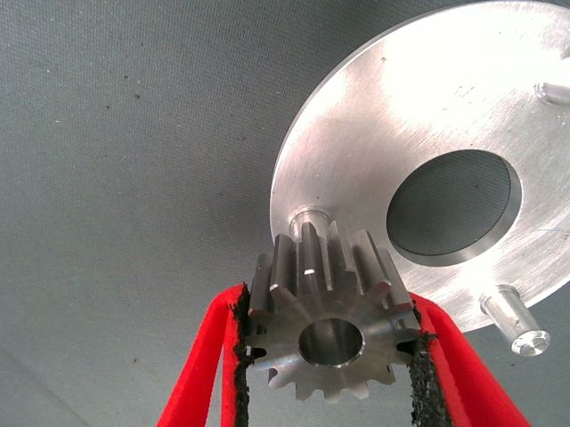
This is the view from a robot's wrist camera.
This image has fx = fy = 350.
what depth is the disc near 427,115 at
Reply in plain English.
The depth of the disc near 427,115 is 11.0 cm.

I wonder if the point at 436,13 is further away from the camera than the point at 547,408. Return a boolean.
false

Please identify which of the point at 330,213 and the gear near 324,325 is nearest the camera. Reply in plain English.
From the camera's viewpoint, the closer of the point at 330,213 and the gear near 324,325 is the gear near 324,325.

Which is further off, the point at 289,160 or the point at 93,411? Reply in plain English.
Of the point at 289,160 and the point at 93,411, the more distant from the viewpoint is the point at 93,411.

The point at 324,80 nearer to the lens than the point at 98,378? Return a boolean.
true

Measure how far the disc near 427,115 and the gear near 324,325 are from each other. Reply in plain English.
The vector from the disc near 427,115 to the gear near 324,325 has a length of 7.4 cm.

